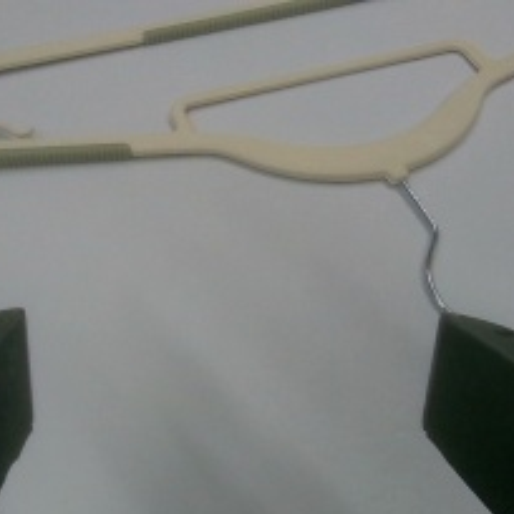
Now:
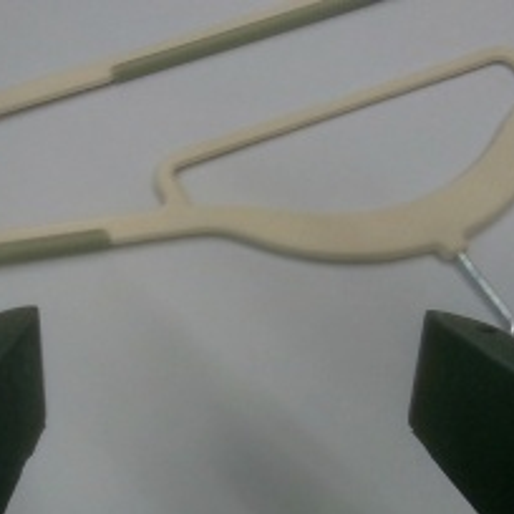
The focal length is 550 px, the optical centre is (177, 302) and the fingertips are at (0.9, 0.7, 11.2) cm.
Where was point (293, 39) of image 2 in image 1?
[291, 23]
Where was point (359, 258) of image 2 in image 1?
[324, 179]
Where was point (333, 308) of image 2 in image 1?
[300, 213]
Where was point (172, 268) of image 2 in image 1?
[177, 176]
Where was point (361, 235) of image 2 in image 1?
[327, 163]
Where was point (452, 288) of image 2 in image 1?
[395, 206]
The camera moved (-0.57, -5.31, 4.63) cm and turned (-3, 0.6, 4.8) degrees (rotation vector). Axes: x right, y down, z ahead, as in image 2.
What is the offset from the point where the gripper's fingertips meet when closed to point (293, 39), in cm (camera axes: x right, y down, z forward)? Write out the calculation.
In image 1: (291, 23)
Lens distortion: small
Without the rotation = (291, 23) rotated by (3, -0.6, -4.8) degrees = (263, -22)
Disparity in y = -22 − 39 = -61 px
Pixels from centre = -22 − 302 = -324 px
Depth = (focal length × move down − pixels from centre × move ahead) / disparity = (550 × (-5.31) − (-324) × 4.63) / (-61) = (-2920.5 − (-1500.12)) / (-61) = -1420.38 / (-61) = 23.3 cm
Right of the camera = (x − centre x) × depth / focal length = (293 − 177) × 23.3 / 550 = 4.9 cm
Down from the camera = (y − centre y) × depth / focal length = (39 − 302) × 23.3 / 550 = -11.1 cm
From the fingertips = (right, down, depth) − fingertips = (4.9, -11.1, 23.3) − (0.9, 0.7, 11.2) = (4.0, -11.8, 12.1) cm
Between the fingers? no
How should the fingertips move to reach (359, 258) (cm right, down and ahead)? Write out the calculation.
In image 1: (324, 179)
Lens distortion: small
Without the rotation = (324, 179) rotated by (3, -0.6, -4.8) degrees = (308, 137)
Disparity in y = 137 − 258 = -121 px
Pixels from centre = 137 − 302 = -165 px
Depth = (focal length × move down − pixels from centre × move ahead) / disparity = (550 × (-5.31) − (-165) × 4.63) / (-121) = (-2920.5 − (-763.95)) / (-121) = -2156.55 / (-121) = 17.8 cm
Right of the camera = (x − centre x) × depth / focal length = (359 − 177) × 17.8 / 550 = 5.9 cm
Down from the camera = (y − centre y) × depth / focal length = (258 − 302) × 17.8 / 550 = -1.4 cm
From the fingertips = (right, down, depth) − fingertips = (5.9, -1.4, 17.8) − (0.9, 0.7, 11.2) = (5.0, -2.1, 6.6) cm
Between the fingers? no
